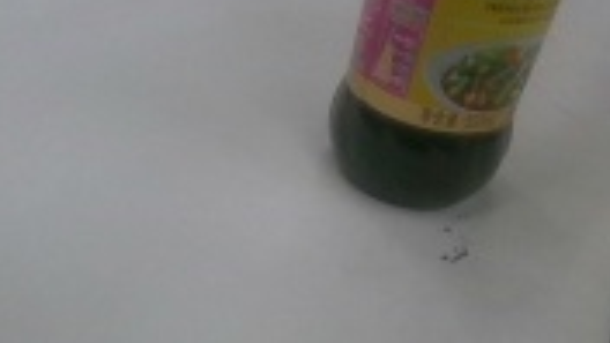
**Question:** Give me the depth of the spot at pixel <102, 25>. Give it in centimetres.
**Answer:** 36.5

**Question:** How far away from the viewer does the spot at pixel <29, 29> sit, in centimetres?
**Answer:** 35.0

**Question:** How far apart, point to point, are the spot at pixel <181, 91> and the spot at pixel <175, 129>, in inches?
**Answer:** 1.2

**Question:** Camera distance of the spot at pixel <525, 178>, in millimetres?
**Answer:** 316

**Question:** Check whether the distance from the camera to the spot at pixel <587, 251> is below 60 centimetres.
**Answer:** yep

